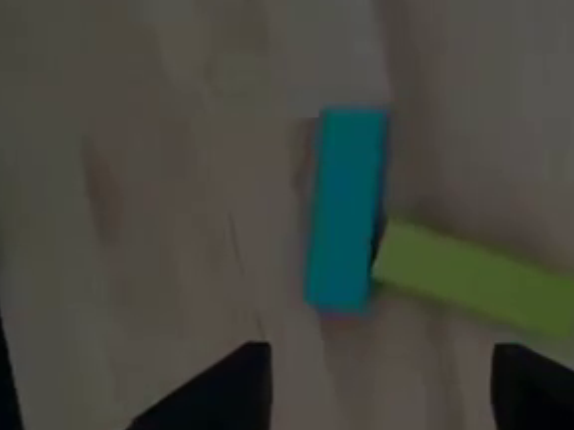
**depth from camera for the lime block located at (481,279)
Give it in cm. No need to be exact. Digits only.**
24

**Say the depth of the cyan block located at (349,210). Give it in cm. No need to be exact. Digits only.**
25

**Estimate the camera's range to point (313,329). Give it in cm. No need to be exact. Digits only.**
27

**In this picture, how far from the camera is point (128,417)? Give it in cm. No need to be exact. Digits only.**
29

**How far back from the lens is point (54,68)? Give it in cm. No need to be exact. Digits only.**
30

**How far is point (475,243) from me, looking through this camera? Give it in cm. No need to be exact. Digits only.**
25

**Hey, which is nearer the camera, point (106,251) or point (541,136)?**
point (541,136)

